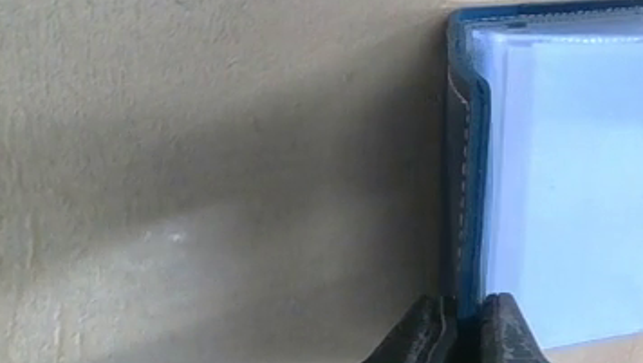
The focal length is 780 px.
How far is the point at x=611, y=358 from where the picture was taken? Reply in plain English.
10.6 inches or so.

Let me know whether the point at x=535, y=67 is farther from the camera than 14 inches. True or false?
false

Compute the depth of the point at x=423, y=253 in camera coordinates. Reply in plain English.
I'd estimate 8.3 inches.

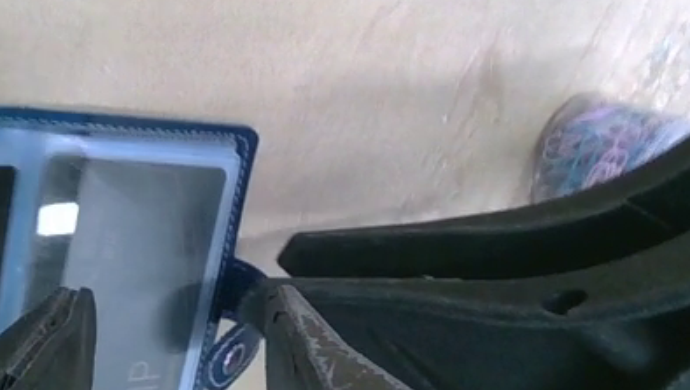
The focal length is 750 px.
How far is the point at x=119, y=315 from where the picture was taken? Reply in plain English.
8.0 inches or so.

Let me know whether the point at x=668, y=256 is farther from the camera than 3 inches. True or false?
true

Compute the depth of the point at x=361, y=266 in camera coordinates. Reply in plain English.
I'd estimate 8.6 inches.

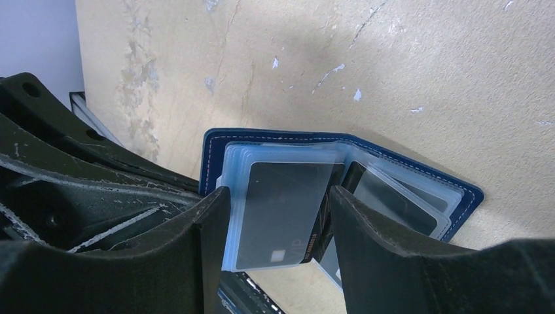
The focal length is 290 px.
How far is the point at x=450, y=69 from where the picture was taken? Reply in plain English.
5.7 inches or so.

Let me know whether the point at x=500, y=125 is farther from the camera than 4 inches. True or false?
true

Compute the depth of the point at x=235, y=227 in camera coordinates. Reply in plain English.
I'd estimate 6.4 inches.

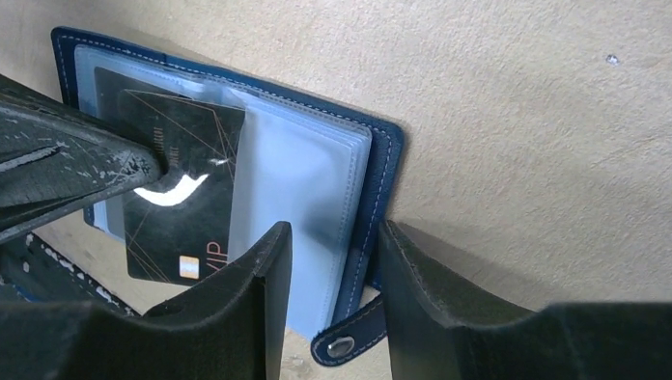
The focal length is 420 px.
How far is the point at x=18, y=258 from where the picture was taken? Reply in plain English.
12.0 inches or so.

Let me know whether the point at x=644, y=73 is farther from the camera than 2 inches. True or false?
true

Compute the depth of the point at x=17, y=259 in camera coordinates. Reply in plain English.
I'd estimate 12.1 inches.

